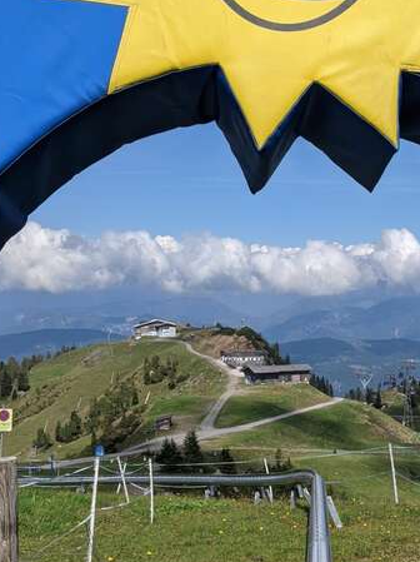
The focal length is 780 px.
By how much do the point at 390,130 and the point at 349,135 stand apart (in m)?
0.22

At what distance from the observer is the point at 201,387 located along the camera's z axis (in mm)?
78257

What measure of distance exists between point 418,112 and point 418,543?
911cm

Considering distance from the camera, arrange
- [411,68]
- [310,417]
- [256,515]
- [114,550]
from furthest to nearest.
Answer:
[310,417] > [256,515] > [114,550] > [411,68]

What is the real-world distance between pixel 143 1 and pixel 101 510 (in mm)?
12969

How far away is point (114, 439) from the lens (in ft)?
206

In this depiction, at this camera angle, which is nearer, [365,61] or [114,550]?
[365,61]

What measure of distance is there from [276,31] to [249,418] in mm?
63419

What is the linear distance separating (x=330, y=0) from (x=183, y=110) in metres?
0.72

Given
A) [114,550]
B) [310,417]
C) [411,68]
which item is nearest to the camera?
[411,68]

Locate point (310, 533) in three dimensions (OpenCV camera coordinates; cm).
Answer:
(69, 172, 527)

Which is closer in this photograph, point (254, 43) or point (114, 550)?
point (254, 43)

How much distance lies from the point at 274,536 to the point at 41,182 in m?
10.0

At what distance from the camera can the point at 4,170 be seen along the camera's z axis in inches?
112

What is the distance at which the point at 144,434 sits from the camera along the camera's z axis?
205 ft

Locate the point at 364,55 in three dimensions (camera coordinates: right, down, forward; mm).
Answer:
(568, -826, 2849)

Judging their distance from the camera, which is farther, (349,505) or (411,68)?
(349,505)

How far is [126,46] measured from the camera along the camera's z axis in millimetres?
2897

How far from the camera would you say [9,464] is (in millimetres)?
7918

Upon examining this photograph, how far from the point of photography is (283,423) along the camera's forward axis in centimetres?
6265

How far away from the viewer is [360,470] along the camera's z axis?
43.5 meters

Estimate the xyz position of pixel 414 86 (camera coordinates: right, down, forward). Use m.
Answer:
(0.77, -0.73, 2.90)

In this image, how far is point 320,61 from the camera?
2856mm
